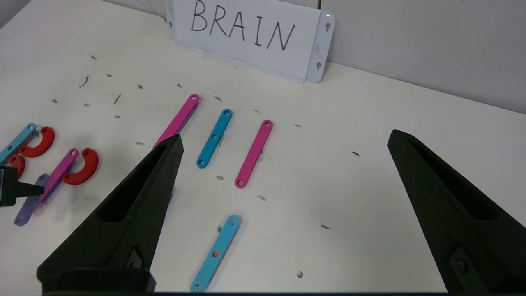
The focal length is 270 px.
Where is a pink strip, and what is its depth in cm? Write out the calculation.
Position in the image: (247, 167)
Edges: (238, 188), (269, 120)
Span in pixels = √((269 − 238)² + (188 − 120)²) = 75 px
Actual span ≈ 12.9 cm
Depth = focal length × actual span / span in pixels = 270 × 12.9 / 75 = 46.4 cm
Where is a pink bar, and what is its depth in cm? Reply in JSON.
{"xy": [61, 169], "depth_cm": 46.8}
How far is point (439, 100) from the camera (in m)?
0.452
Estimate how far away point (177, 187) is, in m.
0.441
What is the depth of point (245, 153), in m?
0.454
